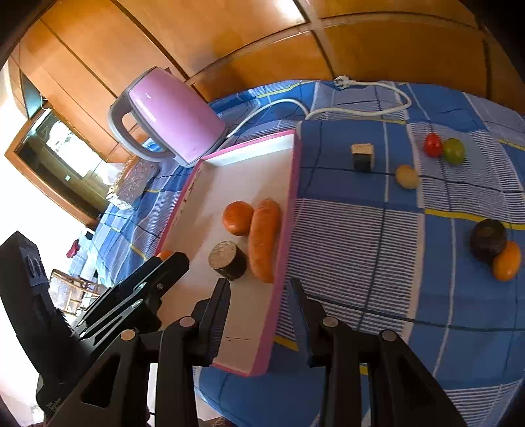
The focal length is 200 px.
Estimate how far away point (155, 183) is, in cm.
54.0
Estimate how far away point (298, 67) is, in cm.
33.8
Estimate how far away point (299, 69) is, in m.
0.340
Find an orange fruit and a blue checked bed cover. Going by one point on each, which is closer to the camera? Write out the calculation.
Orange fruit: at (238, 214), depth ≈ 21.8 cm
Blue checked bed cover: at (381, 252), depth ≈ 15.6 cm
Depths: 15.6 < 21.8
Closer to the camera: blue checked bed cover
